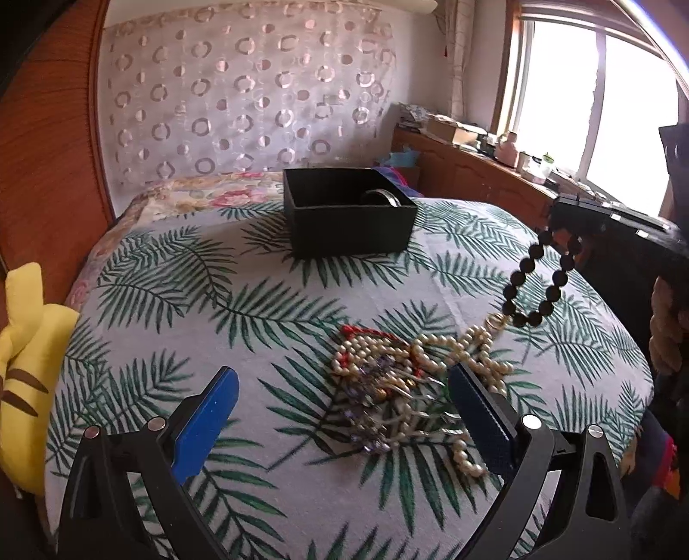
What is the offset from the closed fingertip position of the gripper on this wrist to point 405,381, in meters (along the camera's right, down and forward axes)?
(0.040, 0.024, 0.035)

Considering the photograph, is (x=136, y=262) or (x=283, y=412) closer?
(x=283, y=412)

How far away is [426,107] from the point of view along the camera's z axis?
1899 millimetres

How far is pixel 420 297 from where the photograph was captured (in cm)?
23.7

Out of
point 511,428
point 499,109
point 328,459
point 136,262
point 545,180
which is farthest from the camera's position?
point 499,109

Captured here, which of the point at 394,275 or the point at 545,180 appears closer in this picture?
the point at 394,275

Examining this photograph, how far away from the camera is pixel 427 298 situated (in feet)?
0.776

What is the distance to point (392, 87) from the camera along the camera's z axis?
170.5cm

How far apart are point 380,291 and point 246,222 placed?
194mm

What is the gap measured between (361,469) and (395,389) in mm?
55

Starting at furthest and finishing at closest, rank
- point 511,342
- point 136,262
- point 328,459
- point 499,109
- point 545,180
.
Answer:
1. point 499,109
2. point 545,180
3. point 136,262
4. point 511,342
5. point 328,459

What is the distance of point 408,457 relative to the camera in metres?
0.131

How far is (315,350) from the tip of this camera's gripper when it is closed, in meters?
0.057

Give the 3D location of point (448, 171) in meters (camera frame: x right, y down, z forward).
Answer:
(0.718, -0.833, 1.583)

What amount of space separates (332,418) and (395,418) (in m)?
0.038

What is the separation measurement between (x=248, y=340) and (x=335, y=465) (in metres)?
0.106

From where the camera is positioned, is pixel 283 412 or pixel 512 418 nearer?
pixel 512 418

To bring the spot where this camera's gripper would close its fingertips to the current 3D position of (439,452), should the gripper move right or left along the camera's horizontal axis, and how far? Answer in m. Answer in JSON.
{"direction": "right", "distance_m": 0.058}

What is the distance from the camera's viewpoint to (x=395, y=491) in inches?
4.52

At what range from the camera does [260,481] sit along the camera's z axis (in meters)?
0.112

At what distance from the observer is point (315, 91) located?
1581 millimetres

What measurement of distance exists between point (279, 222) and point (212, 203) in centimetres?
88.8

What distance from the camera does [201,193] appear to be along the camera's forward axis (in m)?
1.065

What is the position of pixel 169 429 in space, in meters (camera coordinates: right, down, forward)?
(-0.054, 0.042, 0.061)

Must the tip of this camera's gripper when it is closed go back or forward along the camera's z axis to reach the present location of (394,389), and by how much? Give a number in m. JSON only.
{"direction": "forward", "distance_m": 0.027}

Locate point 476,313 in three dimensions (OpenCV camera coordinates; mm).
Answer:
(125, 19, 227)
